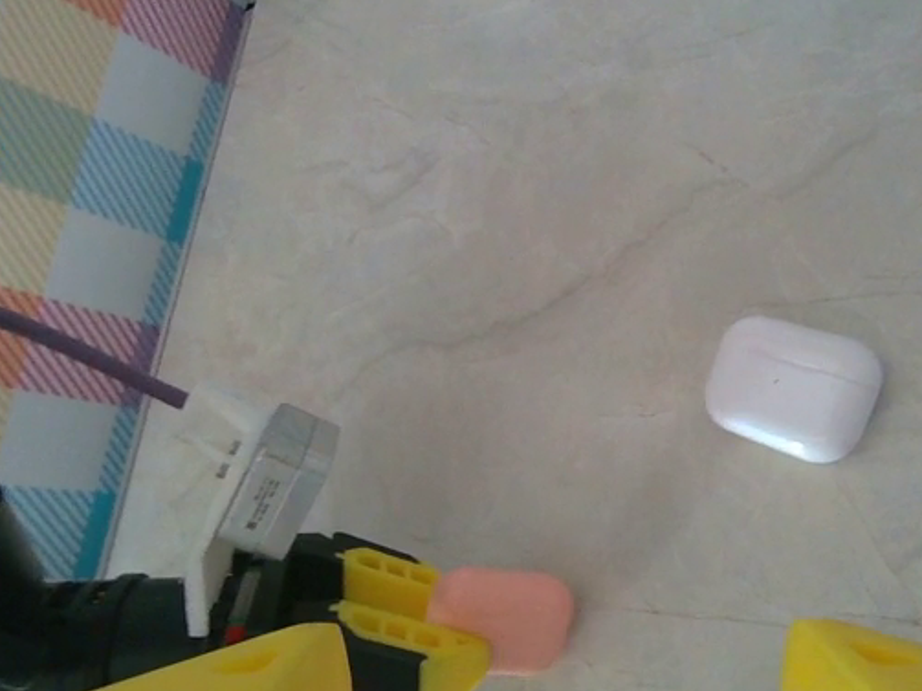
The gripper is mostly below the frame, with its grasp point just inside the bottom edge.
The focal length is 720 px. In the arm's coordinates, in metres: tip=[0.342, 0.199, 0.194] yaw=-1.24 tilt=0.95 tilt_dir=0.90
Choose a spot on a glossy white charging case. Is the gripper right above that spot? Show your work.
Glossy white charging case: pixel (794, 387)
Spot straight below the gripper: (902, 627)
Error right in the image ≈ -0.019 m
Error up in the image ≈ 0.078 m
Image right, in the arm's axes = (cos(yaw), sin(yaw)) = (cos(-1.24), sin(-1.24)) = (0.325, -0.946)
Image up, in the arm's axes = (-sin(yaw), cos(yaw)) = (0.946, 0.325)
Move = error right × image right + error up × image up = -0.019 × (0.325, -0.946) + 0.078 × (0.946, 0.325) = (0.068, 0.043) m
New position = tip + move = (0.342, 0.199) + (0.068, 0.043) = (0.410, 0.242) m
Length of the move = √(0.068² + 0.043²) = 0.080 m
Lined up (within 0.02 m)? 0.080 ≥ 0.02, so no
